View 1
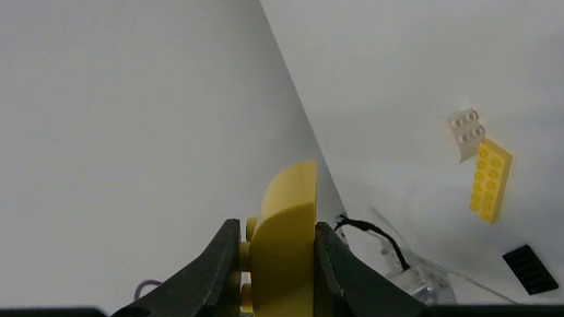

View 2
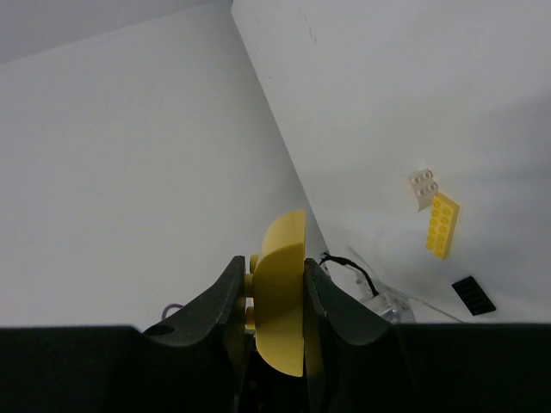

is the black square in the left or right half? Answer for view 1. Right.
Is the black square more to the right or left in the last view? Right.
